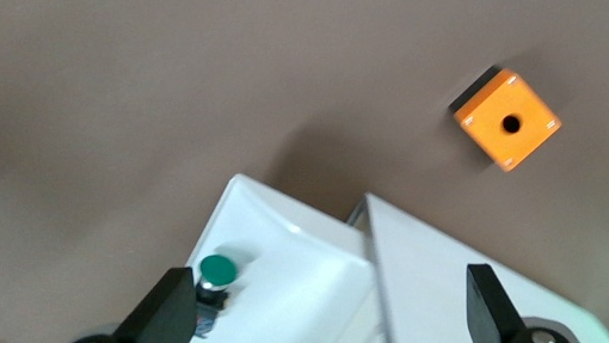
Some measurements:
<question>If the robot kept only the left half of the image, would the orange box at column 499, row 112 still be visible?</question>
<answer>no</answer>
<question>To fill a windowsill from end to end, which would you need a smaller number of, the orange box at column 499, row 112 or the green button at column 219, row 270?</question>
<answer>the orange box</answer>
<question>Centered and lined up on top of the orange box at column 499, row 112, would the green button at column 219, row 270 extend past both ends of it?</question>
<answer>no</answer>
